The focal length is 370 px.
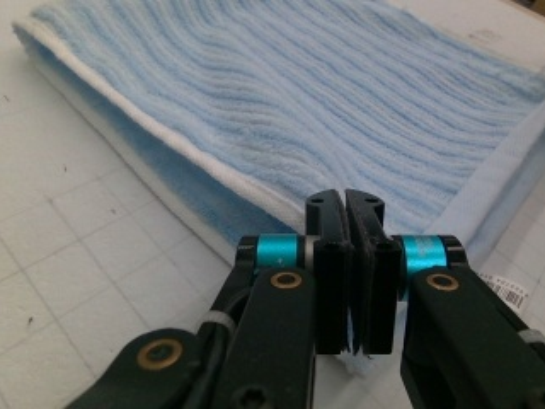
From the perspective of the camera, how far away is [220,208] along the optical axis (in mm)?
159

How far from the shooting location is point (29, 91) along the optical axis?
0.193 m

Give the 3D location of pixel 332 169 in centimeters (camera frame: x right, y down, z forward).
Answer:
(2.9, -1.6, 17.3)

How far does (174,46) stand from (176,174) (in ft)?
0.320

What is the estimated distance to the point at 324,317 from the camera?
79 mm

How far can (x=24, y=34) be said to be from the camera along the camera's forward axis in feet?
0.664

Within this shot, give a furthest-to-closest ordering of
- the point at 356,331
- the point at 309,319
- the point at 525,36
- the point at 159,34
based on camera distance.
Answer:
the point at 525,36 → the point at 159,34 → the point at 356,331 → the point at 309,319

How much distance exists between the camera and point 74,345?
12.1 cm

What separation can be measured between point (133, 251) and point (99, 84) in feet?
0.298

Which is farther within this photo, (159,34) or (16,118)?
(159,34)

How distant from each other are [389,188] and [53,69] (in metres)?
0.183

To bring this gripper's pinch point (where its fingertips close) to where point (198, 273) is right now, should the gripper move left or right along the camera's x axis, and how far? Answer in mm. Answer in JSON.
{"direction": "left", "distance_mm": 47}

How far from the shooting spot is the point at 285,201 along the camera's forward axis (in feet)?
0.453

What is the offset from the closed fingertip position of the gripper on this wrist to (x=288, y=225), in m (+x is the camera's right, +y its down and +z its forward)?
(-0.014, 0.000, 0.022)

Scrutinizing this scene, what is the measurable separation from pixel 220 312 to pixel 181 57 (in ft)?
0.619

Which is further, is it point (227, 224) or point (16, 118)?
point (16, 118)

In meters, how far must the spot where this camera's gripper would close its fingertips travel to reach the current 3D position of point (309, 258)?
0.033

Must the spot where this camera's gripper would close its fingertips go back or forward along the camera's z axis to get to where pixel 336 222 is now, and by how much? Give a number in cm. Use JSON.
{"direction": "back", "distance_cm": 2.5}

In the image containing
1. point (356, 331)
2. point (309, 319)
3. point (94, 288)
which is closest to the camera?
point (309, 319)

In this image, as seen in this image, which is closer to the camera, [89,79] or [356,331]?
[356,331]

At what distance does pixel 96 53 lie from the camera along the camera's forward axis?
205 mm

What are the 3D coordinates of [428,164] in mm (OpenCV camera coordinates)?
(85, -22, 195)

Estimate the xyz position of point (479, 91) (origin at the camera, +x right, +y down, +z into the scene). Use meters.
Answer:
(0.145, -0.079, 0.245)

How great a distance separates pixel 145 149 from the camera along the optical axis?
0.177m

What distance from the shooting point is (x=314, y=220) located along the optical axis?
9.5 cm

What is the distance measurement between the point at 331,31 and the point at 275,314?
25.4 cm

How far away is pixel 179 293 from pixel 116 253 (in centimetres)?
2.9
